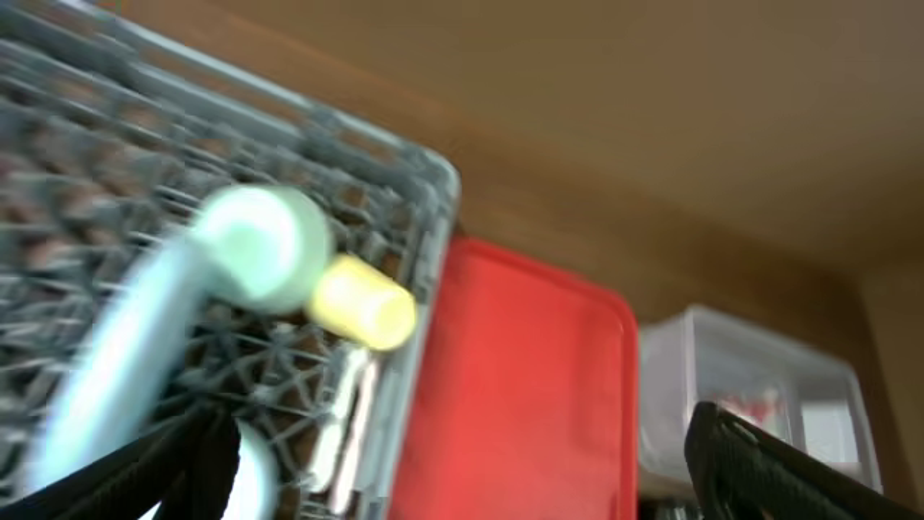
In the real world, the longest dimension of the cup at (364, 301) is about 0.095 m.
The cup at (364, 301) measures 0.062 m across.
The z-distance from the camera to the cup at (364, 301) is 0.390 m.
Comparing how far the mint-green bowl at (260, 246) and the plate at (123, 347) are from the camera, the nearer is the plate.
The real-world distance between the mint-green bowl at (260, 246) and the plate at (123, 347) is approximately 0.155 m.
